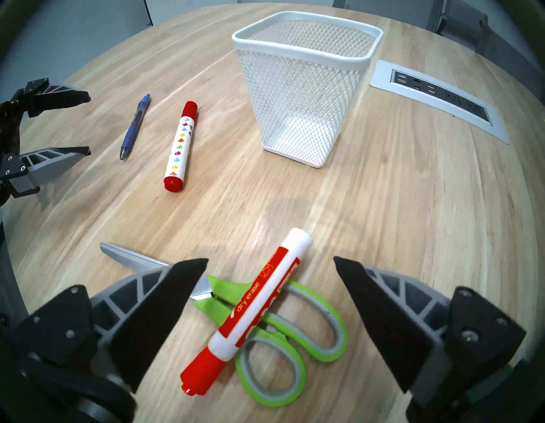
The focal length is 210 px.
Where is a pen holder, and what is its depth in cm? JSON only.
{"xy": [305, 62], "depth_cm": 11.6}
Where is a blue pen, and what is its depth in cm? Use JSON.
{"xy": [131, 134], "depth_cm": 24.0}
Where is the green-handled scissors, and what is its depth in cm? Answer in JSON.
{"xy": [212, 294], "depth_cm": 14.3}
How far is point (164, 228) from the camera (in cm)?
18.0
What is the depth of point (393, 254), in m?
0.158
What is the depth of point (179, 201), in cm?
19.4
